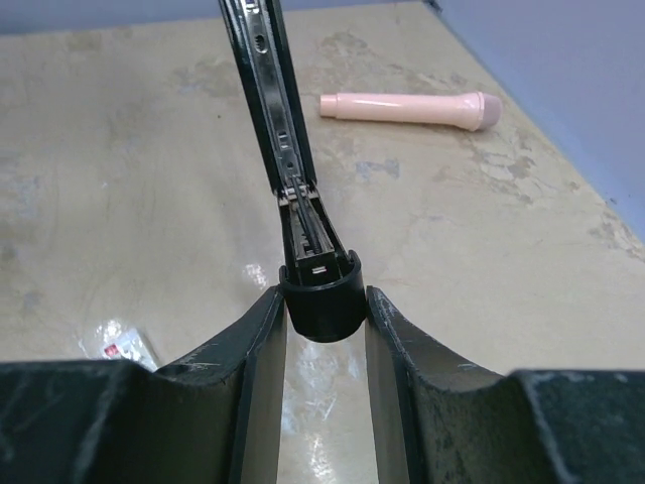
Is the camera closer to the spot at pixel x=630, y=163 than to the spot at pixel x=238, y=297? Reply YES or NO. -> NO
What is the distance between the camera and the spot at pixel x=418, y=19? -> About 26.3 inches
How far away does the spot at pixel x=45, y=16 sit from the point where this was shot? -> About 21.1 inches
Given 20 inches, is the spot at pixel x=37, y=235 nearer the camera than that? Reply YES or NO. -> YES
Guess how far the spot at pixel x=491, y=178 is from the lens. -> About 19.2 inches
